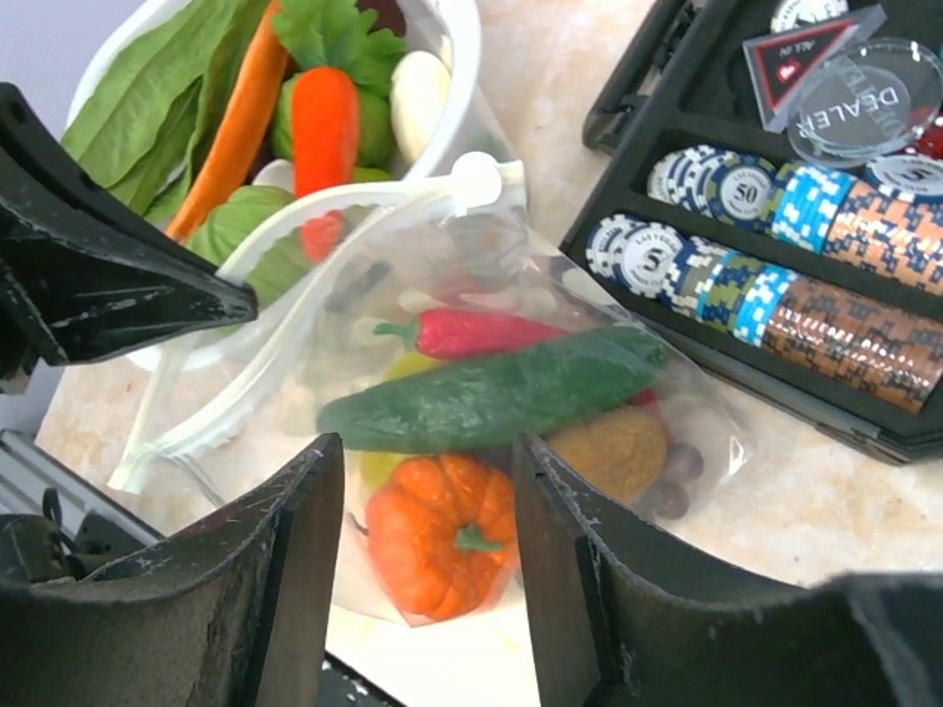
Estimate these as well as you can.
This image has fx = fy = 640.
In this image, the farther of the red pepper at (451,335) and the carrot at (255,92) from the gripper's fingertips is the carrot.
Distance to the camera of the cucumber, compared with the carrot: closer.
The answer for where the carrot is vertically in the image relative to the cucumber is up.
Which way the carrot moves to reach the cucumber, left or right in the image: right.
